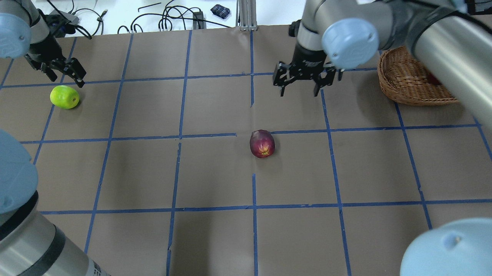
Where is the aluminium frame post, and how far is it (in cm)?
(246, 15), 99.9 cm
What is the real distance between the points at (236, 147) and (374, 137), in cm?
44.1
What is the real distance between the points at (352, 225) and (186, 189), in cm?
49.1
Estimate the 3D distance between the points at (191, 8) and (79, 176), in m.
0.857
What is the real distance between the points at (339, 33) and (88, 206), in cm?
82.8
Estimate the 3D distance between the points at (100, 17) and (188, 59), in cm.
58.3
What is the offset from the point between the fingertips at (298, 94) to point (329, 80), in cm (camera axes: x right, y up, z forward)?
6.6, 2.4, -6.1
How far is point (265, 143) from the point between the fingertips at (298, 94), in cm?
17.1
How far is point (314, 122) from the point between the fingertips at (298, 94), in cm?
19.4
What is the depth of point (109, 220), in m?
0.794
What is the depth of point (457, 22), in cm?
37.2
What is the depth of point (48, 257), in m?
0.346
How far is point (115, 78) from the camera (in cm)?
101.6
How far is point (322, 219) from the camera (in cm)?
76.5
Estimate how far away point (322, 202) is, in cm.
78.0
